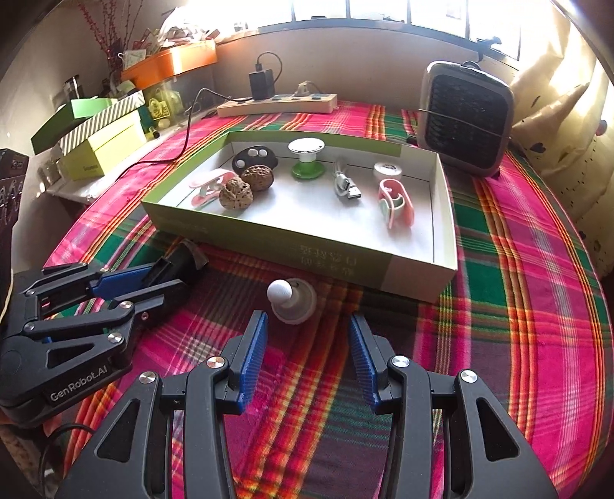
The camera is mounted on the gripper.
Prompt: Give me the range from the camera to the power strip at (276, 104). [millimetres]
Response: about 390 millimetres

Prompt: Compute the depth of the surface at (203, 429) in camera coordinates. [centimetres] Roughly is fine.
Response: about 5 centimetres

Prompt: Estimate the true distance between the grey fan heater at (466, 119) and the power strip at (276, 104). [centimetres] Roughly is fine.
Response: about 35 centimetres

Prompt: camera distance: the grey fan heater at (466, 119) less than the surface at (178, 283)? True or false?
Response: false

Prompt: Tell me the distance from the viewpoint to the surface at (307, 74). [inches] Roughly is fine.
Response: about 18 inches

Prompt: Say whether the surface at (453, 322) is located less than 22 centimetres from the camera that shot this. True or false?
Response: true

